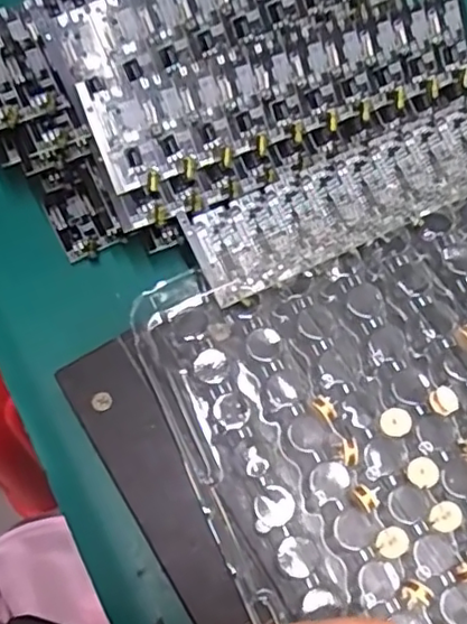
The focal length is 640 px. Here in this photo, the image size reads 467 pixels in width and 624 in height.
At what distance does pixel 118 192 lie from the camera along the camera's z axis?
263mm

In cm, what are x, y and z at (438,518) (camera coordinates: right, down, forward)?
(7.0, 7.0, 21.1)

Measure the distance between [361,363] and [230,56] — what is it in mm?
133

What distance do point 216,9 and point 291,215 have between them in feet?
0.280

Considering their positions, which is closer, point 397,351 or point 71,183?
point 397,351

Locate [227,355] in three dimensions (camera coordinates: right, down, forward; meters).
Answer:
(-0.002, 0.016, 0.233)

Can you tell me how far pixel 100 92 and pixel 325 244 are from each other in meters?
0.103

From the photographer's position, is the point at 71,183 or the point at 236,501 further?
the point at 71,183

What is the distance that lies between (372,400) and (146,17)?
0.168m

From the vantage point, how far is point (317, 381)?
22.6 cm

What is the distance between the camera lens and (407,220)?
26.1 centimetres

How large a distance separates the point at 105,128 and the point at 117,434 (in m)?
0.117

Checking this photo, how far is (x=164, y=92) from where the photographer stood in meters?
0.260

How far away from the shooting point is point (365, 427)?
0.723 ft

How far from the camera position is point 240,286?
0.829ft

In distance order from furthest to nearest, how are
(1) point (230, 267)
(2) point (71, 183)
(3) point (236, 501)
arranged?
(2) point (71, 183) → (1) point (230, 267) → (3) point (236, 501)

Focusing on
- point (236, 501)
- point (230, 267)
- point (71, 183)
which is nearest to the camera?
point (236, 501)

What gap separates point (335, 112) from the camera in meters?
0.276

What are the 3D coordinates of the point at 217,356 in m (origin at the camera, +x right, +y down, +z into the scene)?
(-0.006, 0.016, 0.234)

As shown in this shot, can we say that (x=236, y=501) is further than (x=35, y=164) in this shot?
No

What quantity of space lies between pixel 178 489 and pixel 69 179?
145mm

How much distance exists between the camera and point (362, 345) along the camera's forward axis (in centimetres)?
23.2

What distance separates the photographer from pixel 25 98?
269mm
